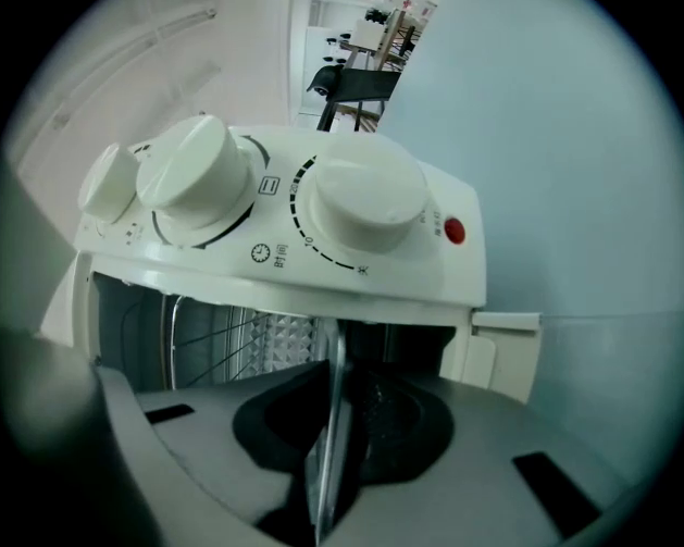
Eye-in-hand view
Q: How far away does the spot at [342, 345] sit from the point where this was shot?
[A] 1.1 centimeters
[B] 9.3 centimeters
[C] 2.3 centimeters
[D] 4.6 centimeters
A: B
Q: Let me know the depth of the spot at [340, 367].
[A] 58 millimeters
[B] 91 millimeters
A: B
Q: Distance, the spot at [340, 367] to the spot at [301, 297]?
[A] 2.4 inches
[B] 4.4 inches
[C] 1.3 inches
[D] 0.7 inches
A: A
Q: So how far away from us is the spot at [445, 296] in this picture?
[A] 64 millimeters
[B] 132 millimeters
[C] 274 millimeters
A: A
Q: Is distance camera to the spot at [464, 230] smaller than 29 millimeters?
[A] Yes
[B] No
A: B
